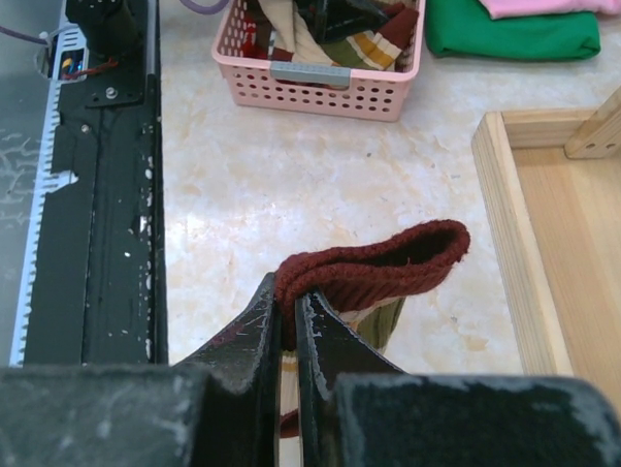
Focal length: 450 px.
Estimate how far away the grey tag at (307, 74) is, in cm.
45.0
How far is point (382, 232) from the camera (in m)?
0.452
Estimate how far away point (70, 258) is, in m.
0.444
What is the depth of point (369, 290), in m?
0.123
